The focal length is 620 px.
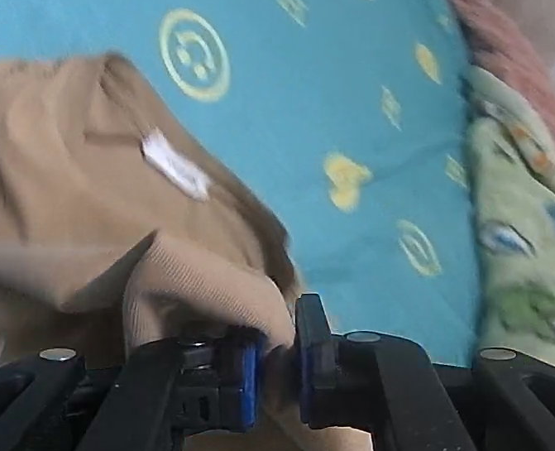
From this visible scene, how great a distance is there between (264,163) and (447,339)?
13.73 inches

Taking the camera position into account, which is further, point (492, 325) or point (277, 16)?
point (492, 325)

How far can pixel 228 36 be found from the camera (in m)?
0.54

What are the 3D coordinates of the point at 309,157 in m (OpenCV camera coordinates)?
(0.030, -0.064, 0.580)

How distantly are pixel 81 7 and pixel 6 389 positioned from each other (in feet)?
1.26

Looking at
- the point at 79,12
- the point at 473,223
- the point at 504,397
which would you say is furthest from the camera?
the point at 473,223

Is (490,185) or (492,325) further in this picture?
(490,185)

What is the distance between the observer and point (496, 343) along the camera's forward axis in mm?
718

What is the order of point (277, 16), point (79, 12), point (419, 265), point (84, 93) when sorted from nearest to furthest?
point (84, 93), point (79, 12), point (277, 16), point (419, 265)

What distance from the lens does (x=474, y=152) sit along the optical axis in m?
0.93

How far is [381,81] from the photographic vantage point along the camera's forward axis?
2.548 ft

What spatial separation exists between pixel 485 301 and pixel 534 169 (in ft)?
0.90

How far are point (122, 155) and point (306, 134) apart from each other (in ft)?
0.85

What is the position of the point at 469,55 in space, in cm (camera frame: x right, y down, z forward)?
(36.8, -31.8, 110.7)

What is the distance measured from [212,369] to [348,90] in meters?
0.62

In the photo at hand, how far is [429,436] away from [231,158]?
1.401 ft

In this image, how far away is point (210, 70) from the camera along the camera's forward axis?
0.50 meters

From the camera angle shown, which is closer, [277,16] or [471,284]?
[277,16]

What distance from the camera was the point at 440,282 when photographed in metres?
0.75

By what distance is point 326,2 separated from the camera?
71.4 cm

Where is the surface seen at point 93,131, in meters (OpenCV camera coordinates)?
(-0.110, -0.054, 0.354)

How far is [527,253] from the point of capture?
831 mm

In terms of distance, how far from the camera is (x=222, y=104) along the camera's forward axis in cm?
50.1
